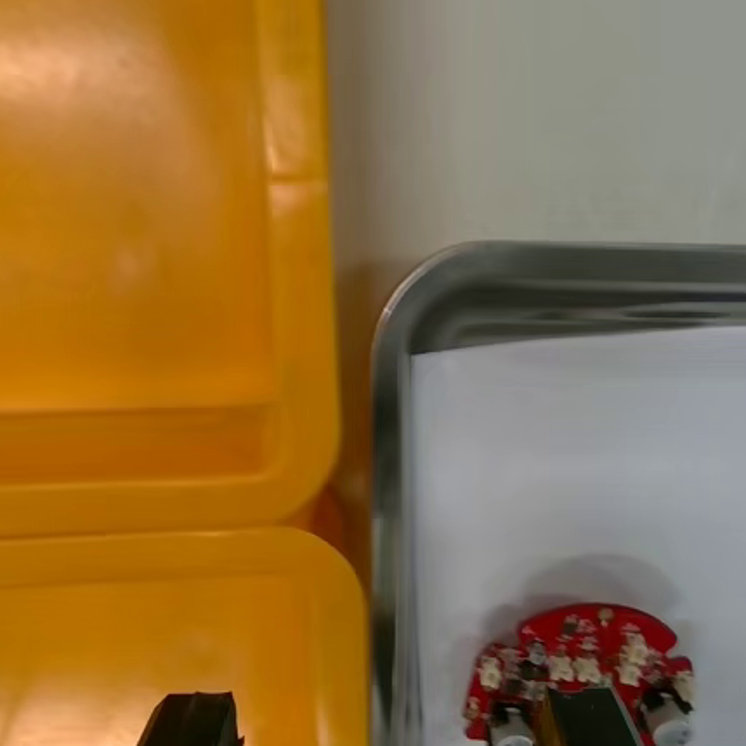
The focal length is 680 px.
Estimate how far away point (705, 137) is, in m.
0.24
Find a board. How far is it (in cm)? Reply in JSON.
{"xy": [587, 660], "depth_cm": 26.7}
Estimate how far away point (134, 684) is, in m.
0.27
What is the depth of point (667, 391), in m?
0.26
